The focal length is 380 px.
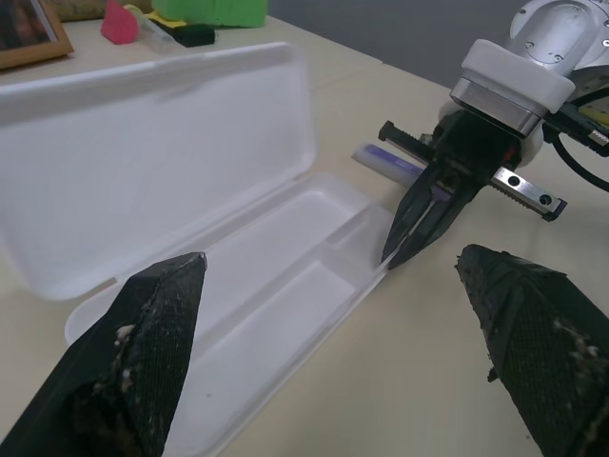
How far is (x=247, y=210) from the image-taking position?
0.285 m

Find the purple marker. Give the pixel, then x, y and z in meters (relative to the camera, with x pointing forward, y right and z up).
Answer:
(385, 159), at (0.390, 0.082, 0.070)

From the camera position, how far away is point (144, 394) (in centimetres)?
6.2

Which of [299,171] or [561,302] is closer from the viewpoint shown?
[561,302]

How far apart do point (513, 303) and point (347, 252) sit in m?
0.211

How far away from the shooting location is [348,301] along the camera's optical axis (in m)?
0.256

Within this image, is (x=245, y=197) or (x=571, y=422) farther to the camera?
(x=245, y=197)

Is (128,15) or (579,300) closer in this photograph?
(579,300)

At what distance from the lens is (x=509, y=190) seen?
9.40 inches

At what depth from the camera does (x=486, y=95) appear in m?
0.199

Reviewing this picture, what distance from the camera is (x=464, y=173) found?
0.230 metres

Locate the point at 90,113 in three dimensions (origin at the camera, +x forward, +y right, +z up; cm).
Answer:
(17.6, -10.1, 5.3)

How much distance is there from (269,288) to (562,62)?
0.693 ft

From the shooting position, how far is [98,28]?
59.1 cm

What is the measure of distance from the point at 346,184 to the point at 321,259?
114 millimetres

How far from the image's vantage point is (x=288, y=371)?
214mm

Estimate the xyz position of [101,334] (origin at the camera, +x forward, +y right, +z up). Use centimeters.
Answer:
(6.2, -3.4, -1.8)

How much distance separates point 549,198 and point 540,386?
0.687ft
